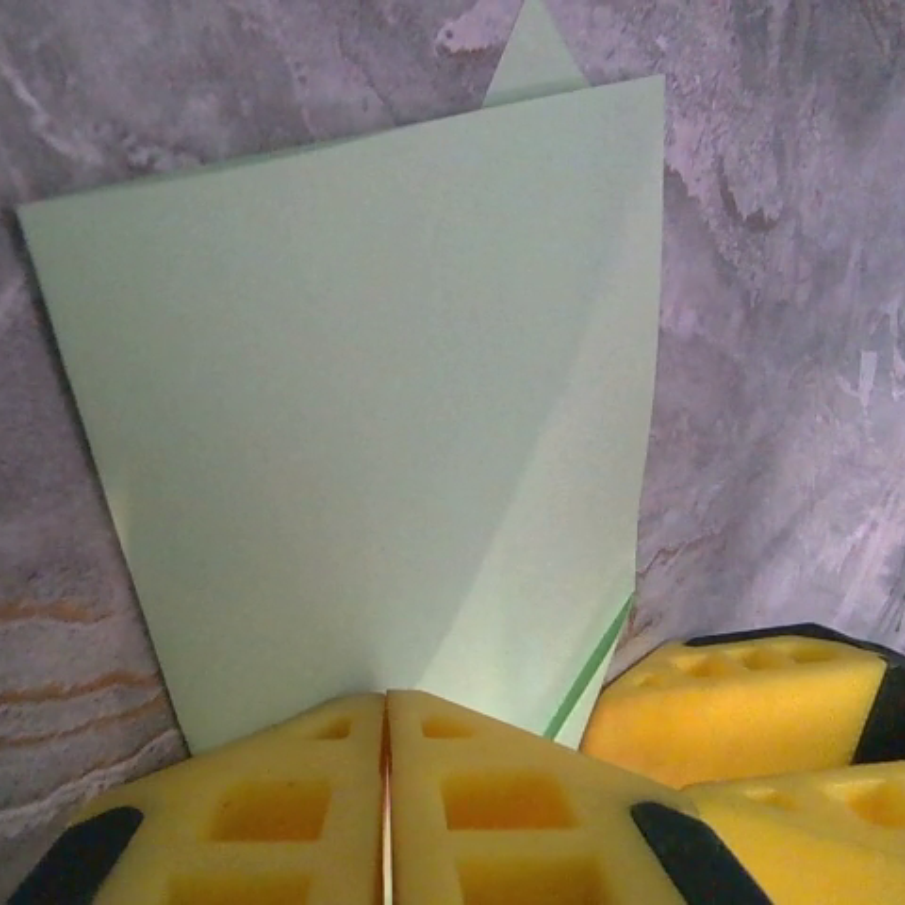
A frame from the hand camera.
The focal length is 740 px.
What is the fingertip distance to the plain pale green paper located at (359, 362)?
I'd put it at 47 mm.

